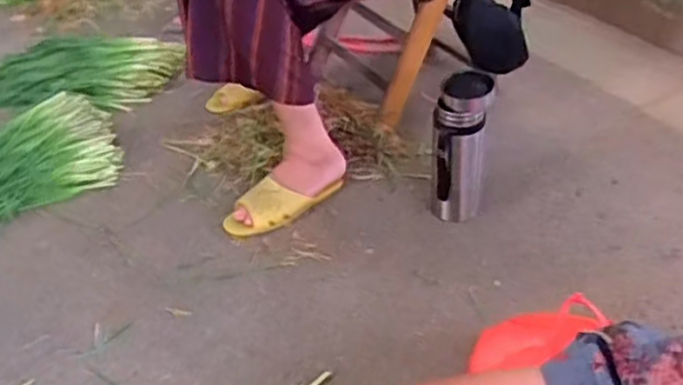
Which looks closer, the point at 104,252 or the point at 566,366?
the point at 566,366

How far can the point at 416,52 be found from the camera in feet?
3.940

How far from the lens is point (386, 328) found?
0.972 meters

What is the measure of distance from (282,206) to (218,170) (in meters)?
0.192

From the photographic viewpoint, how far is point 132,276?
41.75 inches

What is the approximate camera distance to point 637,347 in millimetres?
293

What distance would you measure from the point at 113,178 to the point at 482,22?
2.396 ft

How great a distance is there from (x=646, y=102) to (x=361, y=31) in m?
0.579

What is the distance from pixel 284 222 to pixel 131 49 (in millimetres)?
595

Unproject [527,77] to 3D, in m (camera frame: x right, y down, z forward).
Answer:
(0.389, -0.240, 1.383)

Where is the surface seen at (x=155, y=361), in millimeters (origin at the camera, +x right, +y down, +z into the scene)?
(-262, 239, 942)

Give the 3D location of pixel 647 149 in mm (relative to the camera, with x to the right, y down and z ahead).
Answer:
(545, -76, 1174)

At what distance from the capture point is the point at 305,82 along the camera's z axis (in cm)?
109.7

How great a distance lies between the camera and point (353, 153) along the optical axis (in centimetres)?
123.8

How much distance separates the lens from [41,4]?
1.825 metres

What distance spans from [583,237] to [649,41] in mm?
468

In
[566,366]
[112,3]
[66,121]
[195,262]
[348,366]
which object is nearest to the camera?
[566,366]

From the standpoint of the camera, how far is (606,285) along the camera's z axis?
3.267 feet

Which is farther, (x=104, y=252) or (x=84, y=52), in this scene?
(x=84, y=52)

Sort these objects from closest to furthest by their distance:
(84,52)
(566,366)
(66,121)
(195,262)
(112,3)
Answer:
(566,366), (195,262), (66,121), (84,52), (112,3)

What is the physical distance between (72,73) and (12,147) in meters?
0.315

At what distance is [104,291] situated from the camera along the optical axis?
3.411 ft

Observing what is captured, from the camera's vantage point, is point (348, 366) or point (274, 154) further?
point (274, 154)
